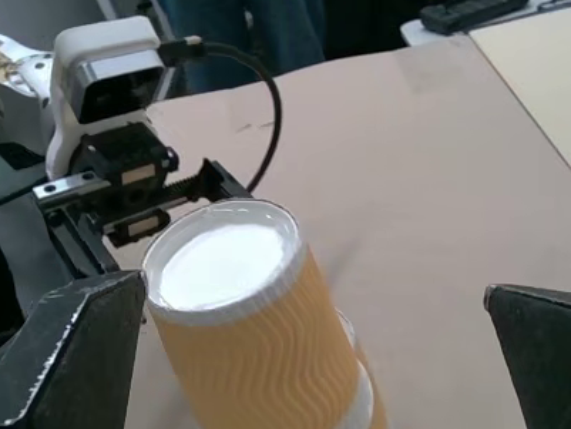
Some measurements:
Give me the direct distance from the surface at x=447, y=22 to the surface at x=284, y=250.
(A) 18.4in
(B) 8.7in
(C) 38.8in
(C) 38.8in

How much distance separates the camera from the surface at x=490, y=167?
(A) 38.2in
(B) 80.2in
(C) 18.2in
(C) 18.2in

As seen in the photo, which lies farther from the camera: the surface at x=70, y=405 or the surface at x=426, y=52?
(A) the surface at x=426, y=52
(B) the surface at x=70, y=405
(A) the surface at x=426, y=52

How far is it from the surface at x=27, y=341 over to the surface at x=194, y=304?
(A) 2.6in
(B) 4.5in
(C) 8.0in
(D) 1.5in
(B) 4.5in

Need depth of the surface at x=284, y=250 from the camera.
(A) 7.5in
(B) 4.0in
(A) 7.5in

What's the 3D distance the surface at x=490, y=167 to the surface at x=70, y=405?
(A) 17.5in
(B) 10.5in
(A) 17.5in

